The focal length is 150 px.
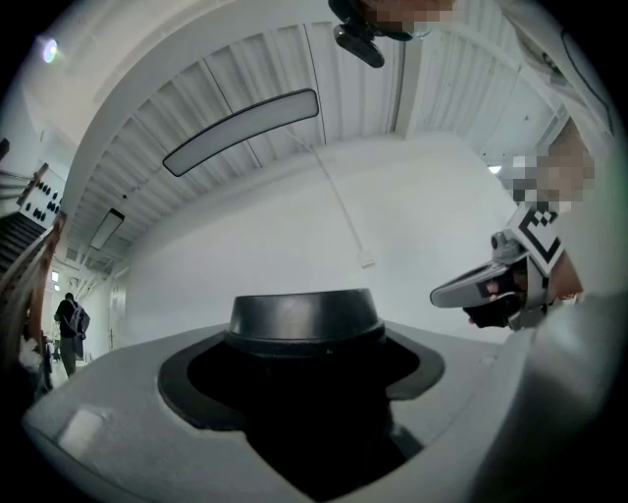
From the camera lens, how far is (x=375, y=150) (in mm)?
1218

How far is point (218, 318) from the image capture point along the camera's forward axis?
0.899 m

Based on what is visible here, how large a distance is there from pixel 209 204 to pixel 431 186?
2118mm

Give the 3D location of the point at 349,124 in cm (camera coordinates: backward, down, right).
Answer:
(-118.3, -124.3, 38.0)

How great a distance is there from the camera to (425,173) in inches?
40.65

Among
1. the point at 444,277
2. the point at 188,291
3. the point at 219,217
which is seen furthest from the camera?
the point at 219,217

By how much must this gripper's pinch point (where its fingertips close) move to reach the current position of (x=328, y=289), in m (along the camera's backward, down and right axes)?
(-0.740, 0.181, 0.091)

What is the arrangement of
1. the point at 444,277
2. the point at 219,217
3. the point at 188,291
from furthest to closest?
the point at 219,217
the point at 188,291
the point at 444,277

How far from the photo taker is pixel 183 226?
1342 millimetres

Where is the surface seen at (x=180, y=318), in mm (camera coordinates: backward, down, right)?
(-951, 594, -1125)

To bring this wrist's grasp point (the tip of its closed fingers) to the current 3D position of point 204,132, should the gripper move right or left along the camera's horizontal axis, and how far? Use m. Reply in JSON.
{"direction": "left", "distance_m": 0.697}

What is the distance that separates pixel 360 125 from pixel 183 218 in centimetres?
218.7

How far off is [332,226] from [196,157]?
111.0 centimetres

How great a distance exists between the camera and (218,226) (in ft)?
3.979

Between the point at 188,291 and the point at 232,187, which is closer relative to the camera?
the point at 188,291

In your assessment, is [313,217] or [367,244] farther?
[313,217]

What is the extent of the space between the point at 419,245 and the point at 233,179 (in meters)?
1.835

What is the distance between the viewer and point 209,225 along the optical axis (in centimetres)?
124.4

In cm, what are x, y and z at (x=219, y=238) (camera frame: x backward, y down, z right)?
(-115.9, -9.9, -79.6)

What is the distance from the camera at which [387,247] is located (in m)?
0.876

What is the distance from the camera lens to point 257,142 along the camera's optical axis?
1165 mm

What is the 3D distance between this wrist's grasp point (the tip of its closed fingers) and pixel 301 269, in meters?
0.823

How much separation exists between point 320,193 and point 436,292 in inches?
42.95

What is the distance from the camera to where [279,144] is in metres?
1.243

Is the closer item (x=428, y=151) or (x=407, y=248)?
(x=407, y=248)

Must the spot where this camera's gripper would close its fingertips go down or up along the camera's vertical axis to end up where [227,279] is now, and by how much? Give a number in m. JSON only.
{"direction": "down", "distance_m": 0.168}

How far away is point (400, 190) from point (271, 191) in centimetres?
108.2
